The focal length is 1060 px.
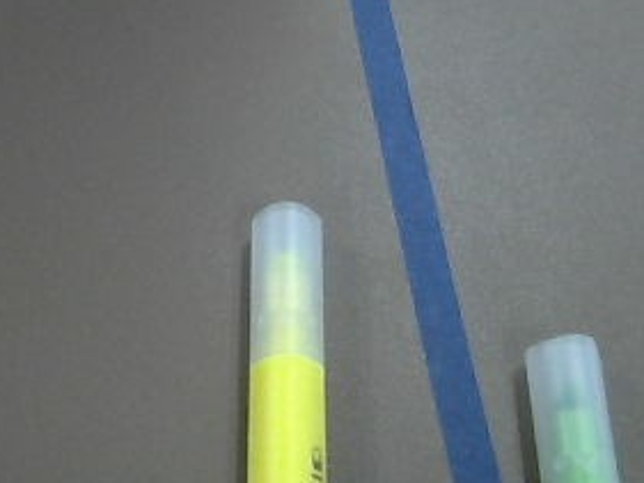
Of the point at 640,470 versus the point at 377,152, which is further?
the point at 377,152

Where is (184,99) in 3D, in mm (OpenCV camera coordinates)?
(-33, -34, 256)

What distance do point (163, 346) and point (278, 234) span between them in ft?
0.114

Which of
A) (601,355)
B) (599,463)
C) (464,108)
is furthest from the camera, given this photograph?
(464,108)

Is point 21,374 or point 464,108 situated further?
point 464,108

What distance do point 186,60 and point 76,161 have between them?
3.9 centimetres

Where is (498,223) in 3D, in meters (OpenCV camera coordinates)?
(0.041, -0.004, 0.249)

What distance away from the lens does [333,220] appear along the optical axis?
9.63 inches

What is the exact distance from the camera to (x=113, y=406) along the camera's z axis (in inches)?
8.62

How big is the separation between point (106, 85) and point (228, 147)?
1.33 inches

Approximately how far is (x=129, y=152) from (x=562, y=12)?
0.392 ft

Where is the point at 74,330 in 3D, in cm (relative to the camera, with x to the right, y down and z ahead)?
(-5.3, 1.9, 22.5)

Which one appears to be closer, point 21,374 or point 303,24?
point 21,374

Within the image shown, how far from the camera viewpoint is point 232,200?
24.4 cm

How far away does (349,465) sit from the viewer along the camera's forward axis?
219mm

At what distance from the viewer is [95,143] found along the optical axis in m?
0.247

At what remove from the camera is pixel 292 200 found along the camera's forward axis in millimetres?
246

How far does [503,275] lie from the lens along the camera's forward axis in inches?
9.56

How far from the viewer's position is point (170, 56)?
261 mm

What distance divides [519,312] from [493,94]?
2.31 inches

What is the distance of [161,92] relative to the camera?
0.256 m

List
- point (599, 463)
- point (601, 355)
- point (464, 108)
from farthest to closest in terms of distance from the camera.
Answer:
point (464, 108), point (601, 355), point (599, 463)
